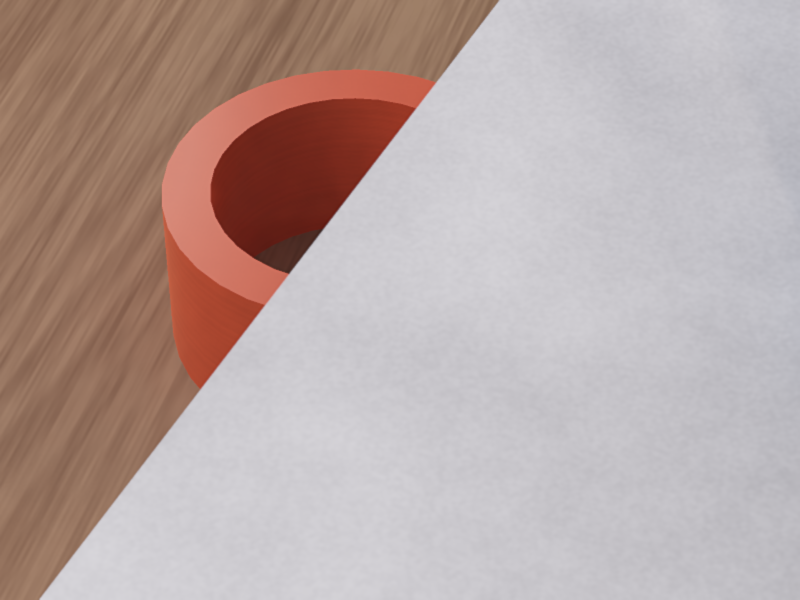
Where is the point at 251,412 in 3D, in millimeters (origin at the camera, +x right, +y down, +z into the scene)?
(-17, 13, 277)

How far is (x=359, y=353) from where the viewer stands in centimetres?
28.4

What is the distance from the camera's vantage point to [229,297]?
0.616m

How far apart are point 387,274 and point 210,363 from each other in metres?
0.352

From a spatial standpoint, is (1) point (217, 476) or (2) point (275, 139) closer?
(1) point (217, 476)

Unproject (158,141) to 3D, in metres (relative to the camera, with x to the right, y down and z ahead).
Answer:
(-0.074, -0.049, 0.732)

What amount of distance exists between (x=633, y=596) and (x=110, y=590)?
5.6 centimetres

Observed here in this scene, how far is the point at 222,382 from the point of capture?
280 mm

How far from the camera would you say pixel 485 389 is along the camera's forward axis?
0.916 feet

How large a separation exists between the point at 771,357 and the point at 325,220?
42.4 centimetres

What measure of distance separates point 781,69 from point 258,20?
46.8cm

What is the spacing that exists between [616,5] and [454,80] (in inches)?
1.12

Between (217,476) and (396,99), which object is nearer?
(217,476)

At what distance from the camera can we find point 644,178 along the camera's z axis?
12.08 inches

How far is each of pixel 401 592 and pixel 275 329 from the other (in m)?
0.043

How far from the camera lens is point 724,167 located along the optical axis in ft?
1.012

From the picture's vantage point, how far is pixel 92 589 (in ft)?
0.844

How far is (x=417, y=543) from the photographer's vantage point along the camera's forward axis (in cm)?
26.2

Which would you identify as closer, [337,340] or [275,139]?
[337,340]

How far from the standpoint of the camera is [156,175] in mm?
720

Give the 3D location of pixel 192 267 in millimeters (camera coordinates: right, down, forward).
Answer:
(-54, -8, 623)
